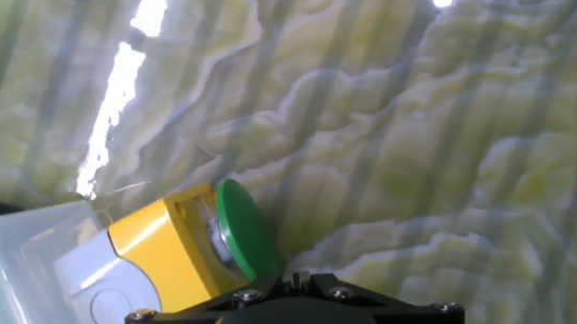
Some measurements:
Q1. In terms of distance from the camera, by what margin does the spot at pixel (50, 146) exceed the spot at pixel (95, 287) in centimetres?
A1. The spot at pixel (50, 146) sits 8.4 centimetres further back.

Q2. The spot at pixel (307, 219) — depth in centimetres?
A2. 29.1 centimetres from the camera.

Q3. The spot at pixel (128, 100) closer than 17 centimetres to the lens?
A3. no

